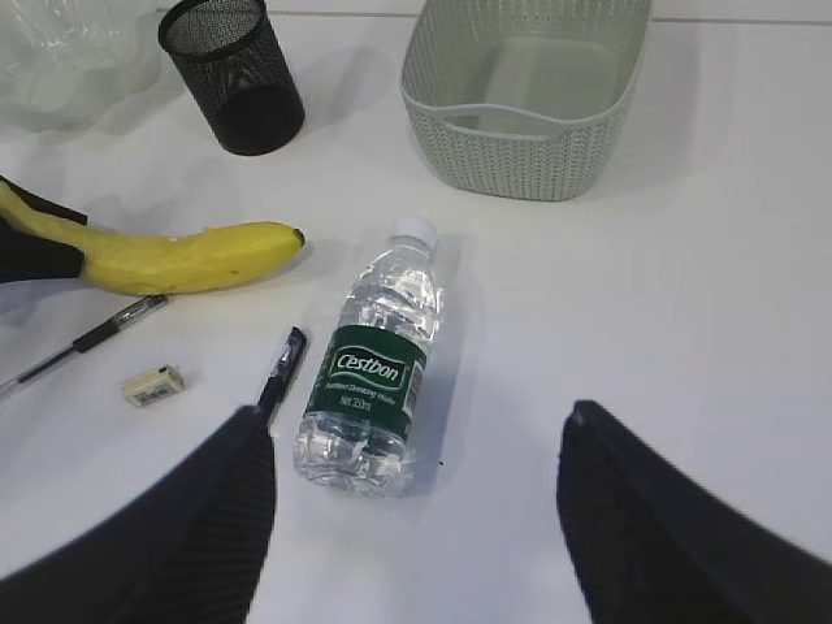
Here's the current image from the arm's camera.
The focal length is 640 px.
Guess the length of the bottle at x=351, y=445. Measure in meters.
about 0.169 m
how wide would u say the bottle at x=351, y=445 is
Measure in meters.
about 0.056 m
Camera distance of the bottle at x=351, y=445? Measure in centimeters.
about 33.5 cm
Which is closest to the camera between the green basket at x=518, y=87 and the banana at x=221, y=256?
the banana
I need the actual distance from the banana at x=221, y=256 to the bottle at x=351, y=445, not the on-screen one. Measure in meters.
about 0.182 m
